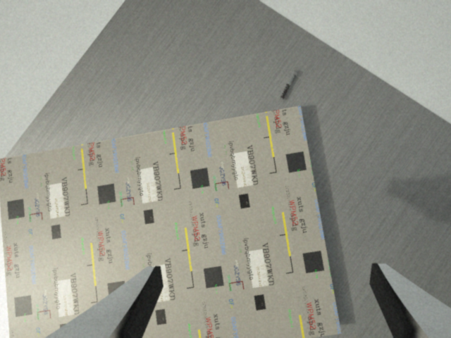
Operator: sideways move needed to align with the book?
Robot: left: 58 millimeters
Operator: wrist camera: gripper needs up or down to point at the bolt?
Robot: up
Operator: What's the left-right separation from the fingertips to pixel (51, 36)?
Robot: left: 165 millimeters
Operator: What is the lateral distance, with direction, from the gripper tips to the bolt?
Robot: right: 17 millimeters
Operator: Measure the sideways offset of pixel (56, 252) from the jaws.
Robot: left: 142 millimeters
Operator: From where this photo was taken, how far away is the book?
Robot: around 224 millimeters
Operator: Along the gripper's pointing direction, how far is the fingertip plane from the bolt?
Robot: around 143 millimeters
